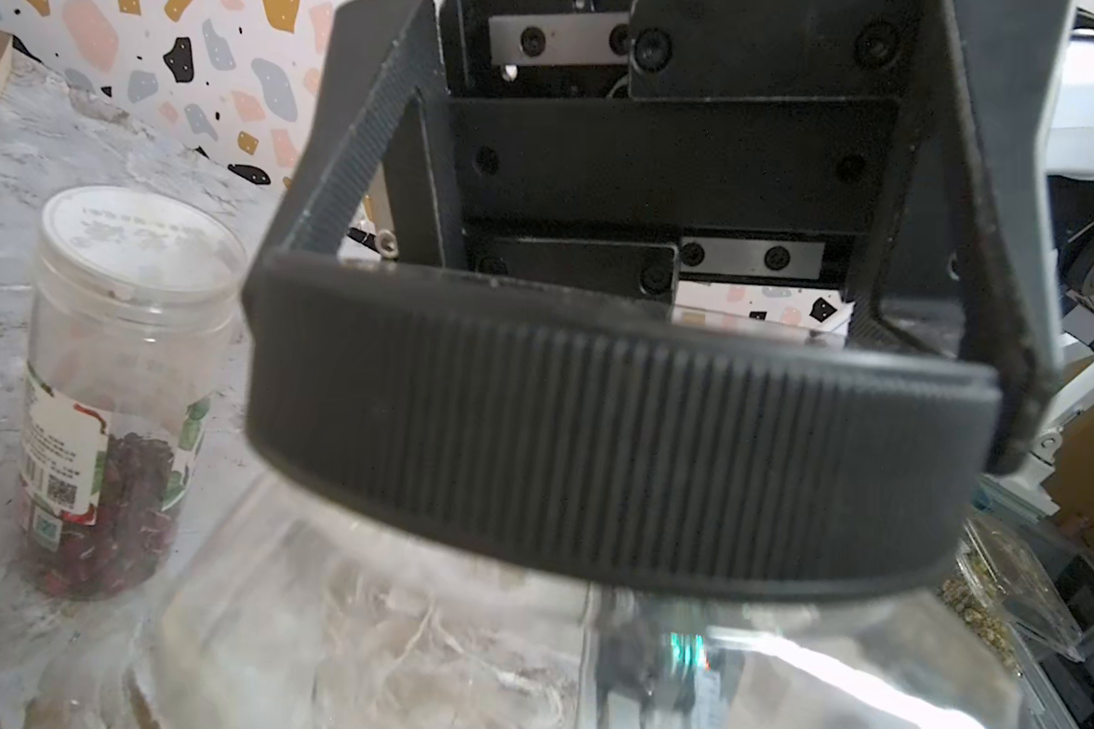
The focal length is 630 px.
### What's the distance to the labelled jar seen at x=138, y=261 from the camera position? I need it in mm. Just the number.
215

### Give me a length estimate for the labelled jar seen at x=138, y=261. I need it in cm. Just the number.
17.3

